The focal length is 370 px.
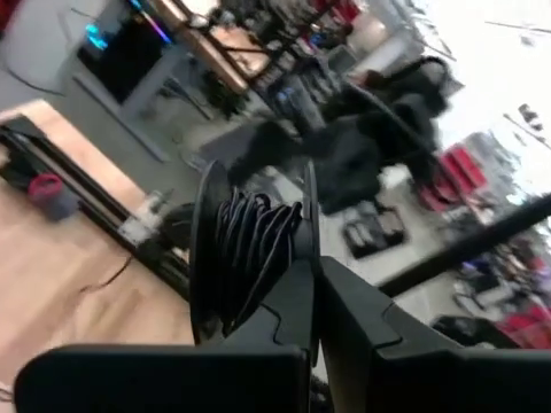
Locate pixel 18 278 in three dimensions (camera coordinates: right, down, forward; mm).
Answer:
(-408, 114, 583)

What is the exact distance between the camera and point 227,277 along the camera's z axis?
122 mm

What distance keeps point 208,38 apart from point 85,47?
0.884m

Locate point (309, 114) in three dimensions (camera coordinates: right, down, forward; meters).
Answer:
(0.029, -0.080, 0.322)

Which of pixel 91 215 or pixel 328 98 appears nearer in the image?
pixel 328 98

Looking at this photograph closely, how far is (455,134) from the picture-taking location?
4.939 m

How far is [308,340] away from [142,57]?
7.997 ft

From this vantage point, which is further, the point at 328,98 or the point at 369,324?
the point at 328,98

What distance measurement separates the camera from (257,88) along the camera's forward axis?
2089 millimetres

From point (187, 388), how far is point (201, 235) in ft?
0.291

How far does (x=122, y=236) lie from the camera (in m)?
0.768

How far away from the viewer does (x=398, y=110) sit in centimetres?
32.7

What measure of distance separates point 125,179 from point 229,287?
850 millimetres

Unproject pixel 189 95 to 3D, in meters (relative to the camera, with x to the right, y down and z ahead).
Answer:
(-0.667, -0.862, 2.895)

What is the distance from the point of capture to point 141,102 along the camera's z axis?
2.234 m

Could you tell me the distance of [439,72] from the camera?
34.1 cm

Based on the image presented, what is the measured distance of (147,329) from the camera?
706 millimetres

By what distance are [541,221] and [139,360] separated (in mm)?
727

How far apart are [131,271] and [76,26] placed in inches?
95.46

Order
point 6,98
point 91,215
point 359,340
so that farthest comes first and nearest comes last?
point 6,98, point 91,215, point 359,340

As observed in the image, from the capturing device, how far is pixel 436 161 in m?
0.316

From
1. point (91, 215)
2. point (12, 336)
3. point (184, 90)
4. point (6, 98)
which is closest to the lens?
point (12, 336)

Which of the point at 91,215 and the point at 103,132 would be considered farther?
the point at 103,132
